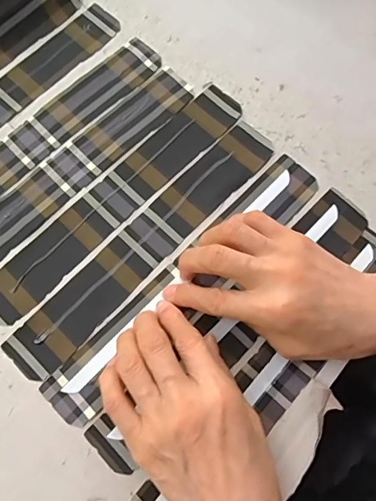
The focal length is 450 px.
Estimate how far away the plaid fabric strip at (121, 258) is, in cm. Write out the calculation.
Opposite edges: (20, 371), (261, 143)
Real size: about 25.4 cm
Size in the image = sqrt((261 - 20)^2 + (371 - 143)^2) = 332 px
Distance from the camera = focal length * real size / size in the image = 450 * 25.4 / 332 = 34.4 cm
